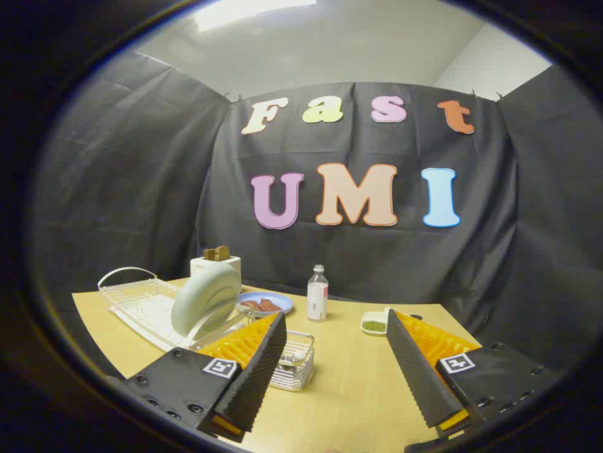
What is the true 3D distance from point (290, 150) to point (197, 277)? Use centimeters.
85.8 cm
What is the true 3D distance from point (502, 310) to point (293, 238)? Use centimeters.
103.1 cm
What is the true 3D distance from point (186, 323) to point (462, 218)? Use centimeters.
94.4 cm
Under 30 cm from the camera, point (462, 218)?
no
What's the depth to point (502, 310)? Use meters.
0.458 m
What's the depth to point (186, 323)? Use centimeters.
25.4 cm
